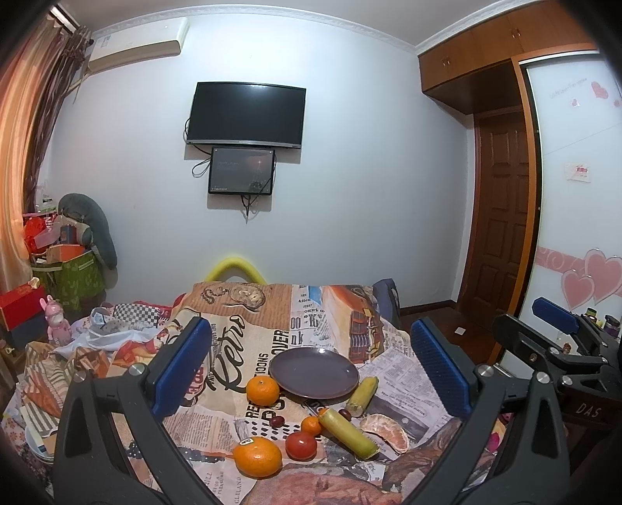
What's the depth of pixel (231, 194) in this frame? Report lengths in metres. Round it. 1.37 metres
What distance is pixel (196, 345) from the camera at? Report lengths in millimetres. 95 millimetres
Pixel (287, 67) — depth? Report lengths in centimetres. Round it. 132 centimetres
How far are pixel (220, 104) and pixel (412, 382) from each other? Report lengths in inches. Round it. 64 inches
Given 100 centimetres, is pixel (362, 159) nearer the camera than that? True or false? false
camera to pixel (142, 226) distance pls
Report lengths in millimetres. 1277 millimetres
